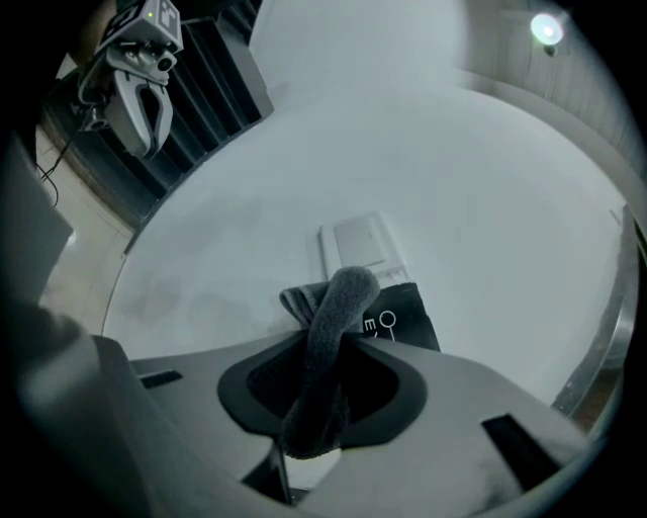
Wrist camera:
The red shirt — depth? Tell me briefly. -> I'd need a view that shows the red shirt, and this one doesn't.
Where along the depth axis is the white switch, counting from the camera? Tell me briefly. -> I'd say 17.3 centimetres.
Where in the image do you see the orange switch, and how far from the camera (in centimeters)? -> I can't spot any orange switch.
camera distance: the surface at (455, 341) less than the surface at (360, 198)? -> Yes
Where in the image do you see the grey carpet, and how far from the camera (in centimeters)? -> I can't spot any grey carpet.
